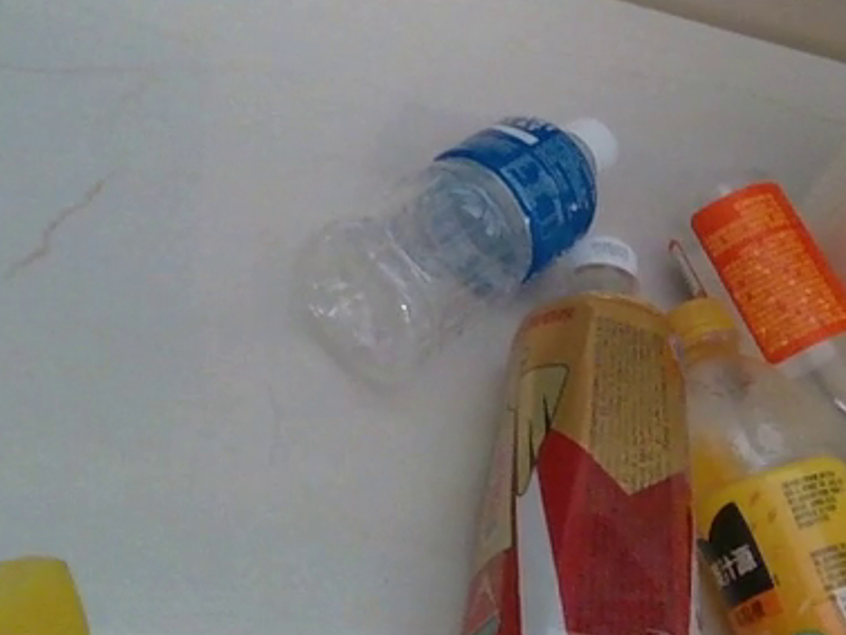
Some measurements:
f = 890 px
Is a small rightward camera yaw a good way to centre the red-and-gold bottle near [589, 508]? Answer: Yes.
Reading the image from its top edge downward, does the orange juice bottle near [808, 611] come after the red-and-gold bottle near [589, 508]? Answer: Yes.
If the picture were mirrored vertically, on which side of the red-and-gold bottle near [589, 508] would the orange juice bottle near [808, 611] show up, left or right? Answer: Right.
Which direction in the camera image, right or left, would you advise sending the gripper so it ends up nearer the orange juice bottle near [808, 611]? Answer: Right.
